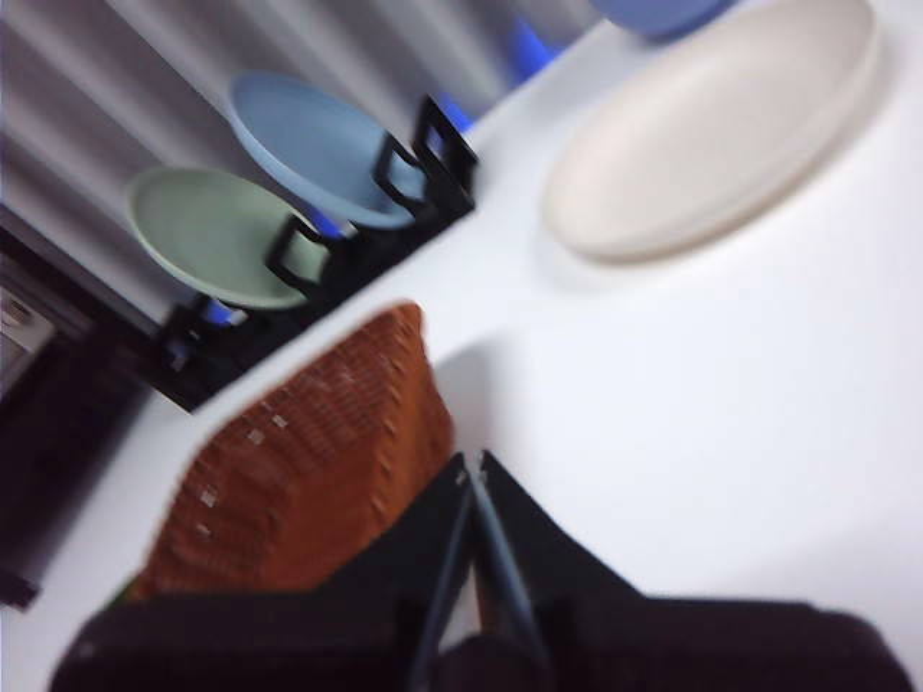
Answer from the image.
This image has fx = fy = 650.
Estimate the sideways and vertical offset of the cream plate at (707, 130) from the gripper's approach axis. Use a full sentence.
The in-plane displacement from the gripper axis to the cream plate at (707, 130) amounts to 5.8 inches to the right and 1.9 inches up.
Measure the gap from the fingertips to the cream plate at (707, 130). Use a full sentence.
The distance from the fingertips to the cream plate is 14.2 inches.
